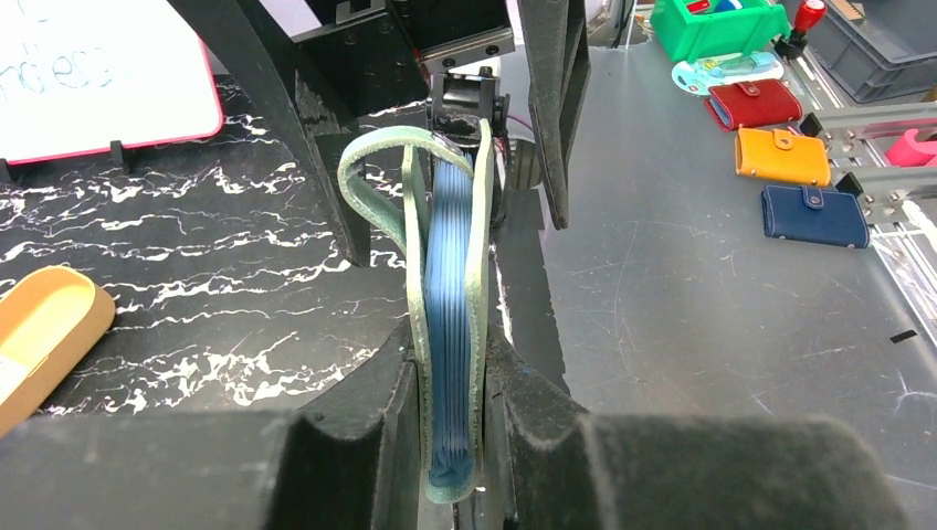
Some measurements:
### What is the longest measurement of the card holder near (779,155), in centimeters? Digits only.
11.5

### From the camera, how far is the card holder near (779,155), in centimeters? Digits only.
60.9

